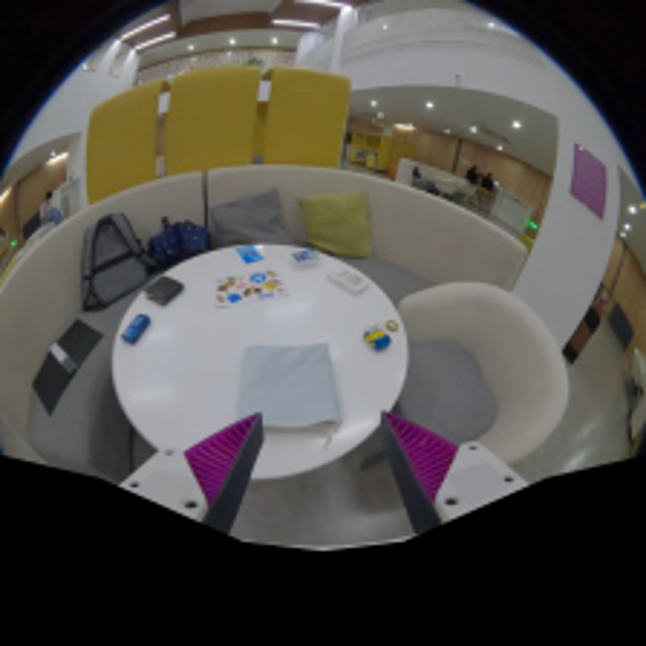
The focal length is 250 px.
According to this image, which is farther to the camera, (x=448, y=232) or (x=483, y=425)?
(x=448, y=232)

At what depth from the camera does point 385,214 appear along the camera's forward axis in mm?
1399

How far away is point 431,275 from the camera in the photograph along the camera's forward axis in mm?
1410

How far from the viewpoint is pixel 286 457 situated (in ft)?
1.313

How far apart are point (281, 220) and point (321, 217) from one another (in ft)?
0.876

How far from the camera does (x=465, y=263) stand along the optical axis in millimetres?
1239

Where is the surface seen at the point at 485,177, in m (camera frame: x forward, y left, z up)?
(5.528, -5.000, 4.451)

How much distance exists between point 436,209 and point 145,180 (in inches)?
68.62

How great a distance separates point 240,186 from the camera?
1.285 metres

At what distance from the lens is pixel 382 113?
576.4cm

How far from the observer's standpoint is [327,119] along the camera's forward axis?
4.173ft

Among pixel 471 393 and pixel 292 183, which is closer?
pixel 471 393

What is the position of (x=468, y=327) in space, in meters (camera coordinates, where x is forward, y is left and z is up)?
(0.920, -0.599, -0.022)

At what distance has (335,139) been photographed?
4.629 feet

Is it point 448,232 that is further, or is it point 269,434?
point 448,232

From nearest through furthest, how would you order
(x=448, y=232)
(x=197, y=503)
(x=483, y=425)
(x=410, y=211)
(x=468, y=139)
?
(x=197, y=503) < (x=483, y=425) < (x=448, y=232) < (x=410, y=211) < (x=468, y=139)

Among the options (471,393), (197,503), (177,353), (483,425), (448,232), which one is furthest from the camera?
(448,232)

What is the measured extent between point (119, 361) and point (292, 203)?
1.296 meters

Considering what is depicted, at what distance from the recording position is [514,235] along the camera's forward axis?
5237 mm

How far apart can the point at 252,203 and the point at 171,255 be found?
1.762 ft

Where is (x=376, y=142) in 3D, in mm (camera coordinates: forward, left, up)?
(6524, -1716, 5813)

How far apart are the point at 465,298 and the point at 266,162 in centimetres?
138.6

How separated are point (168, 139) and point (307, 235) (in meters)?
1.097
